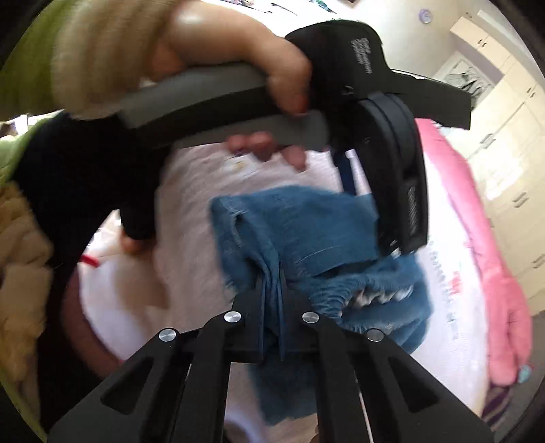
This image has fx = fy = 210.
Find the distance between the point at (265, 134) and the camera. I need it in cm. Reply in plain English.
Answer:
Somewhere near 9.8 cm.
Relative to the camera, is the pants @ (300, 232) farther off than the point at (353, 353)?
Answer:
Yes.
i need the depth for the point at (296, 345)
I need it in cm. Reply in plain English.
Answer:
About 7.0 cm.
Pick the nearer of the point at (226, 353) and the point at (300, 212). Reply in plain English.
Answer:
The point at (226, 353), by the look of it.
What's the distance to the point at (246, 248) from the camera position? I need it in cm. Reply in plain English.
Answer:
13.4 cm, roughly.
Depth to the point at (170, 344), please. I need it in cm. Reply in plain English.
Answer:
Close to 6.4 cm.
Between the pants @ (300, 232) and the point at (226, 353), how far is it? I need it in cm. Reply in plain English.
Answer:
About 9.7 cm, straight-line.
